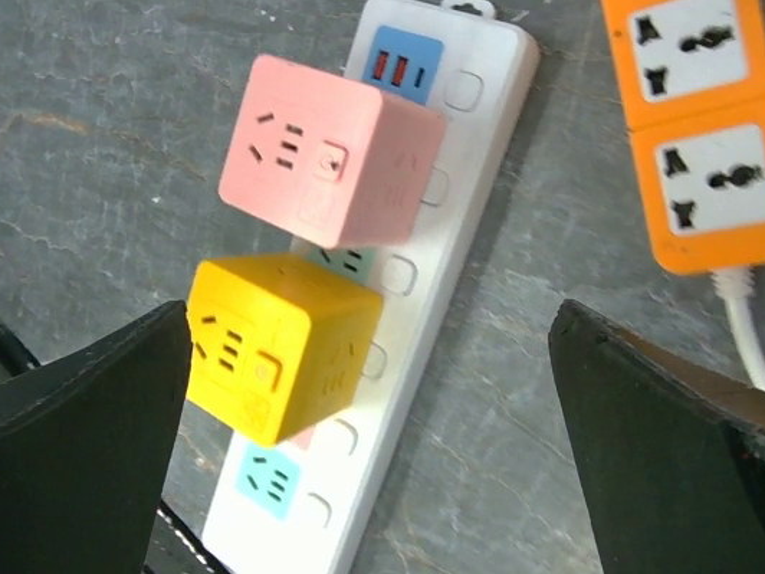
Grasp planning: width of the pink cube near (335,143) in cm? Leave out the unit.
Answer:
8.0
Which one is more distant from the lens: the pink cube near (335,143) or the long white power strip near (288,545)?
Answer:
long white power strip
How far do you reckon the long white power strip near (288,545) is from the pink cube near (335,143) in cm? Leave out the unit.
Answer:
21.0
